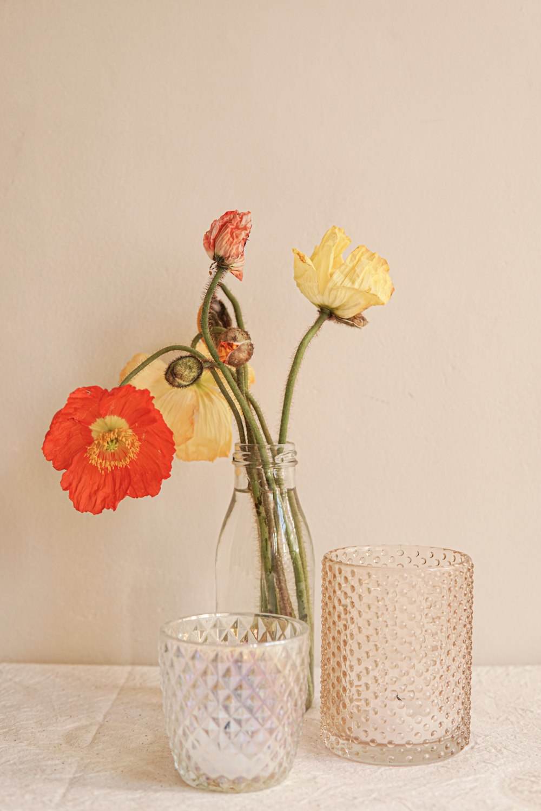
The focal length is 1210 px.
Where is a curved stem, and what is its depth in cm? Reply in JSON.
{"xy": [227, 371], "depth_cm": 69.2}
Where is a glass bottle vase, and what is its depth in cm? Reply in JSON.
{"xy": [267, 542], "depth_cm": 69.5}
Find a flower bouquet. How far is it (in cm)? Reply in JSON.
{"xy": [205, 410], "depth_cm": 74.0}
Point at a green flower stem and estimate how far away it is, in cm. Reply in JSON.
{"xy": [255, 431], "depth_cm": 69.2}
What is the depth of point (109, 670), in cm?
79.3
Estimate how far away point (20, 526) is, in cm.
80.3
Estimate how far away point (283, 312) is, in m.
0.797
